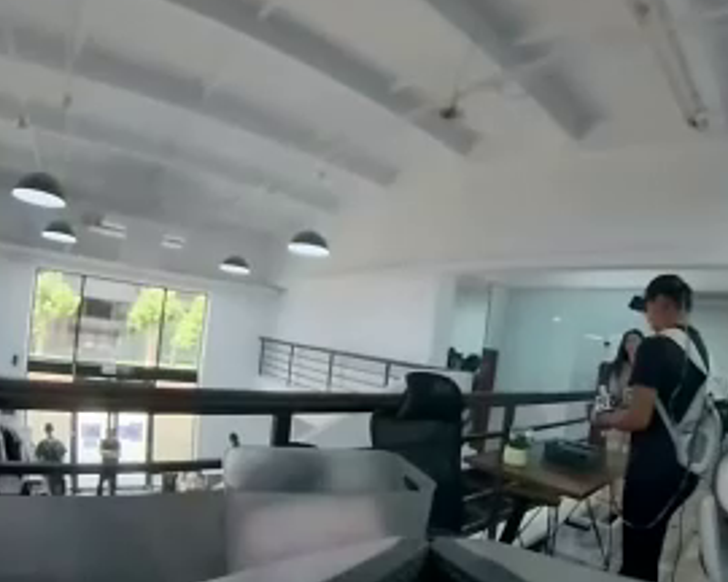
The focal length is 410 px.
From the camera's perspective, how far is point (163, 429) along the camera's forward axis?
287.65 inches

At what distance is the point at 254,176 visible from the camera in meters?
6.013

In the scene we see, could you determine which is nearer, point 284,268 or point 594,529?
point 594,529

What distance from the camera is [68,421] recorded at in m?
6.578

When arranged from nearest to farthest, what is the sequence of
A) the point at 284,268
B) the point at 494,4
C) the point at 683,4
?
the point at 683,4 < the point at 494,4 < the point at 284,268

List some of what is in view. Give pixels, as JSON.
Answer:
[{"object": "basket", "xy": [330, 499]}]

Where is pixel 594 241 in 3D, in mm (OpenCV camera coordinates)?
(2240, -536, 3619)

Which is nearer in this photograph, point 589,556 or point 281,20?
point 589,556

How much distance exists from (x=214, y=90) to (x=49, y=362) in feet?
17.775

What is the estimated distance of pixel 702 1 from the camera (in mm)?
1669

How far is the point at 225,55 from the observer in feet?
12.286

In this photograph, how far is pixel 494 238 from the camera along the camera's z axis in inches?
178.47

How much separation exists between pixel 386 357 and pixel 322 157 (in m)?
2.842

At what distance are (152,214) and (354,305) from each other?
3.727 meters

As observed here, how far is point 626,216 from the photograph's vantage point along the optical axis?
3.382m

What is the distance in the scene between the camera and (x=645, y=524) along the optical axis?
132.0 centimetres

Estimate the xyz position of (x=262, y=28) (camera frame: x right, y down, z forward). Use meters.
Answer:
(-0.908, -2.266, 3.264)

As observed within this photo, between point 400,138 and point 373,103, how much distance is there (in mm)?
980
